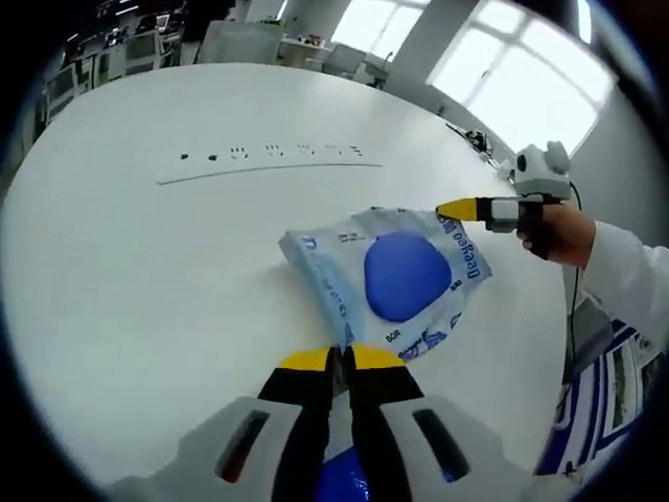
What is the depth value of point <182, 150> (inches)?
~6.9 in

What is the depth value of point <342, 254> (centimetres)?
~16.2 cm

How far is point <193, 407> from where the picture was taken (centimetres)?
~7.9 cm

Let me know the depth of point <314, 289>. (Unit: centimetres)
~12.8 cm

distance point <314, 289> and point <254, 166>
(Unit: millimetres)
~149 mm

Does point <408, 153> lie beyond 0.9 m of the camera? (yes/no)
No

